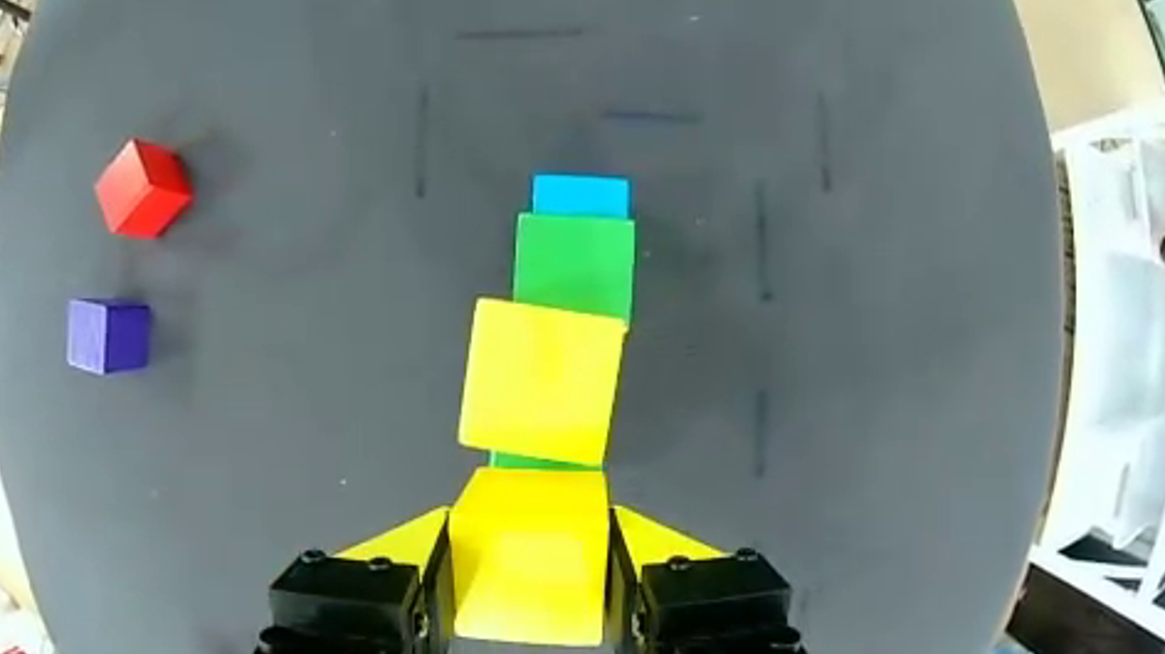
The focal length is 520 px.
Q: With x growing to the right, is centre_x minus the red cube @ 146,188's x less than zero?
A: No
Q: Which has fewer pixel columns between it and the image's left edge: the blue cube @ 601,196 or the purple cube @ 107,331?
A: The purple cube
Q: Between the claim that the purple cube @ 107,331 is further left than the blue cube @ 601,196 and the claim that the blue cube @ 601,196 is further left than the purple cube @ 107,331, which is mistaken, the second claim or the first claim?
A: The second claim
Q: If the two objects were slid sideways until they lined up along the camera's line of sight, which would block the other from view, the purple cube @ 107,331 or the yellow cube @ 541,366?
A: The yellow cube
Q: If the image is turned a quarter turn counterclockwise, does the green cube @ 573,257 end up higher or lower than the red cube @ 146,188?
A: Higher
